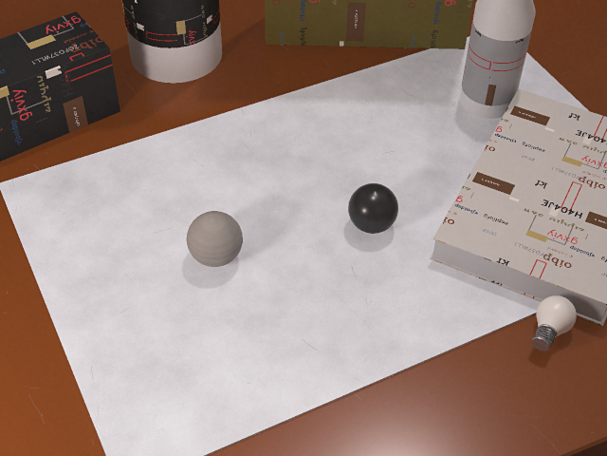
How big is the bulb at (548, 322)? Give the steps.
Physical size: about 3.9 cm
Edge pixels: (532, 339), (569, 302)
Apparent size = sqrt((569 - 532)^2 + (339 - 302)^2) = 52 px
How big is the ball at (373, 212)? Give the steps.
Physical size: about 3.8 cm
Edge pixels: (373, 183), (373, 233)
Apparent size = 233 - 183 = 50 px
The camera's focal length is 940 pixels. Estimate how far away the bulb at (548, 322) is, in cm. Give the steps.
Depth = focal length * physical size / apparent size = 940 * 3.9 / 52 = 70.5 cm
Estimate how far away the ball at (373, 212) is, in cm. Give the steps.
Depth = focal length * physical size / apparent size = 940 * 3.8 / 50 = 71.4 cm
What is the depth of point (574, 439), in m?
0.64
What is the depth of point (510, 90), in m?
0.83
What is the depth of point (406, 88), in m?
0.88
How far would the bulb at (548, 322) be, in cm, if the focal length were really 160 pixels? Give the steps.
Depth = focal length * physical size / apparent size = 160 * 3.9 / 52 = 12.0 cm
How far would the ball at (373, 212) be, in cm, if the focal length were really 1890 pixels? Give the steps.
Depth = focal length * physical size / apparent size = 1890 * 3.8 / 50 = 143.6 cm
